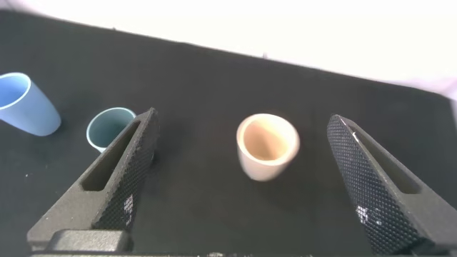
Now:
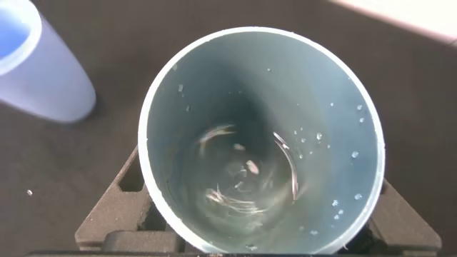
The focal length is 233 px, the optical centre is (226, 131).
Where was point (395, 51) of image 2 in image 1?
[229, 65]
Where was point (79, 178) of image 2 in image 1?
[56, 162]
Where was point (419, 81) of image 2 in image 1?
[241, 78]
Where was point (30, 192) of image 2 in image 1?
[26, 175]
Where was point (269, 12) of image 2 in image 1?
[159, 57]
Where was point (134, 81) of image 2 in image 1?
[83, 107]
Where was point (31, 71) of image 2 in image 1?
[27, 103]
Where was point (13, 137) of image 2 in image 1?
[11, 150]
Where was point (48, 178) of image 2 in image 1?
[37, 166]
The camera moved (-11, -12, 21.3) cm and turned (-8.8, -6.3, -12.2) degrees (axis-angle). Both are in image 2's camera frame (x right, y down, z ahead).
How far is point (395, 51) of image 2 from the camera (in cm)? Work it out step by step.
Same point in image 1: (229, 65)
Lens distortion: small
Without the rotation = (229, 65) rotated by (8.8, 6.3, 12.2) degrees = (274, 29)
Parallax in x = 274 - 395 = -121 px
Pixels from centre = 274 - 226 = 48 px
Depth = (focal length * move right - pixels from centre * move ahead) / parallax = (233 * (-11) - 48 * 21.3) / (-121) = (-2563 - 1022.4) / (-121) = -3585.4 / (-121) = 29.6 cm
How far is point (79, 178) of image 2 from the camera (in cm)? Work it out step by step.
Same point in image 1: (56, 162)
Lens distortion: small
Without the rotation = (56, 162) rotated by (8.8, 6.3, 12.2) degrees = (93, 94)
Parallax in y = 94 - 178 = -84 px
Pixels from centre = 94 - 131 = -37 px
Depth = (focal length * move down - pixels from centre * move ahead) / parallax = (233 * (-12) - (-37) * 21.3) / (-84) = (-2796 - (-788.1)) / (-84) = -2007.9 / (-84) = 23.9 cm
